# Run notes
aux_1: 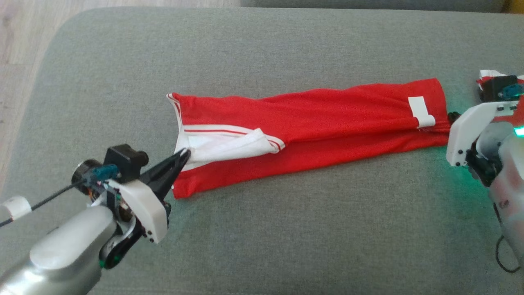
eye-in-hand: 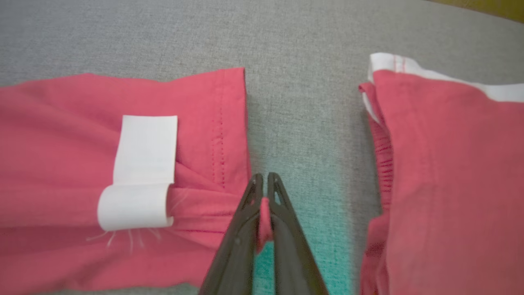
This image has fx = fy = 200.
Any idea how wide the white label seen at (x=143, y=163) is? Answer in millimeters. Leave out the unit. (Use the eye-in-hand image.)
27
